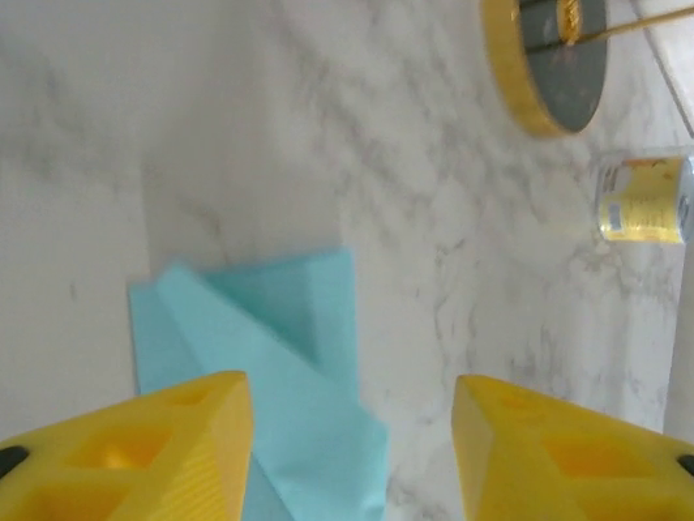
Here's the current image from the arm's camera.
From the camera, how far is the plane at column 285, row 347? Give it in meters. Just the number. 0.184
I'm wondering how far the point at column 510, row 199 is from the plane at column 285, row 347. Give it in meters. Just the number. 0.205
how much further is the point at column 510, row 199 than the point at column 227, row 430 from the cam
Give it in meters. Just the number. 0.247
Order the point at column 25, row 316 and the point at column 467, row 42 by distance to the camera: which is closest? point at column 25, row 316
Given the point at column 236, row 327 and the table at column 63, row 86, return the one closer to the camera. table at column 63, row 86
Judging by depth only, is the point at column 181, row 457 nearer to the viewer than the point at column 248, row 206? Yep
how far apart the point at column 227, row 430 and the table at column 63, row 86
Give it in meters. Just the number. 0.114
